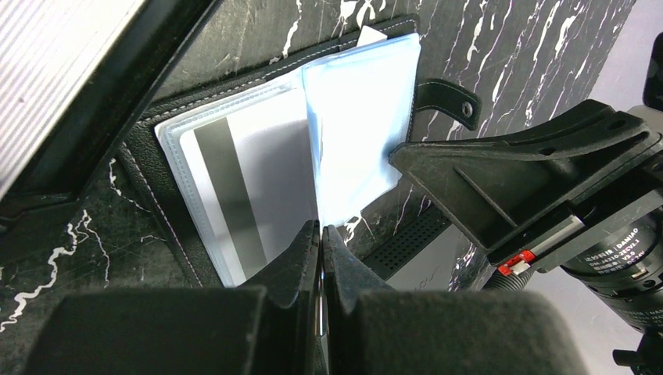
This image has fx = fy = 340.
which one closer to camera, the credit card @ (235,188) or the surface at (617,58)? The closer one is the credit card @ (235,188).
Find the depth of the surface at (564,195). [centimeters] Somewhere near 17.5 cm.
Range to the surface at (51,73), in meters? Depth: 0.052 m.
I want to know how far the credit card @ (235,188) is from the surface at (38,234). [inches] Straight line: 2.8 in.
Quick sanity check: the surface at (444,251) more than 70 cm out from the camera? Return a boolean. False
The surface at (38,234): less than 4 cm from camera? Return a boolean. False
